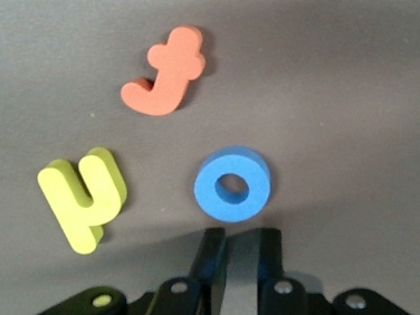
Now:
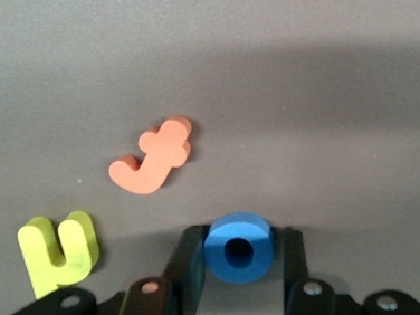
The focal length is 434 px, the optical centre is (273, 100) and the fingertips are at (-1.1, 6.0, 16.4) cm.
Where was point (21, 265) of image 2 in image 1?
[48, 212]
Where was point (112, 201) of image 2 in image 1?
[130, 131]
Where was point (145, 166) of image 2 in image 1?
[159, 84]
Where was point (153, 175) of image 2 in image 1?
[169, 93]
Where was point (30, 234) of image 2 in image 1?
[51, 178]
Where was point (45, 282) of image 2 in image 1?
[76, 225]
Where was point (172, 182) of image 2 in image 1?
[191, 100]
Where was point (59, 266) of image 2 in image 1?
[87, 206]
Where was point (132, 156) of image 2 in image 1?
[143, 78]
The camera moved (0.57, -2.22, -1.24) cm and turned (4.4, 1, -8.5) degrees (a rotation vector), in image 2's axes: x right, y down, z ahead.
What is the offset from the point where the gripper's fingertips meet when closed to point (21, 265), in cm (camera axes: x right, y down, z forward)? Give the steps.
In image 1: (48, 212)
Lens distortion: small
Without the rotation = (48, 212) rotated by (-4.4, -1, 8.5) degrees = (17, 213)
Shift in y = 213 − 265 = -52 px
Pixels from centre = 213 − 100 = 113 px
Depth = (focal length × move down − pixels from centre × move ahead) / shift = (434 × (-2.22) − 113 × (-1.24)) / (-52) = (-963.48 − (-140.12)) / (-52) = -823.36 / (-52) = 15.8 cm
Right of the camera ≈ -9.3 cm
Down from the camera ≈ 6.1 cm
From the fingertips = (right, down, depth) − fingertips = (-9.3, 6.1, 15.8) − (-1.1, 6.0, 16.4) = (-8.2, 0.1, -0.6) cm
Would closing now pinch that exact spot? no
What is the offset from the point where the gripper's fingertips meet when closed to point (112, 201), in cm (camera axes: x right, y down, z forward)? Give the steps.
In image 1: (130, 131)
Lens distortion: small
Without the rotation = (130, 131) rotated by (-4.4, -1, 8.5) degrees = (115, 143)
Shift in y = 143 − 201 = -58 px
Pixels from centre = 143 − 100 = 43 px
Depth = (focal length × move down − pixels from centre × move ahead) / shift = (434 × (-2.22) − 43 × (-1.24)) / (-58) = (-963.48 − (-53.32)) / (-58) = -910.16 / (-58) = 15.7 cm
Right of the camera = (x − centre x) × depth / focal length = (112 − 273) × 15.7 / 434 = -5.8 cm
Down from the camera = (y − centre y) × depth / focal length = (201 − 100) × 15.7 / 434 = 3.7 cm
From the fingertips = (right, down, depth) − fingertips = (-5.8, 3.7, 15.7) − (-1.1, 6.0, 16.4) = (-4.7, -2.3, -0.7) cm
Would closing now pinch that exact spot? no
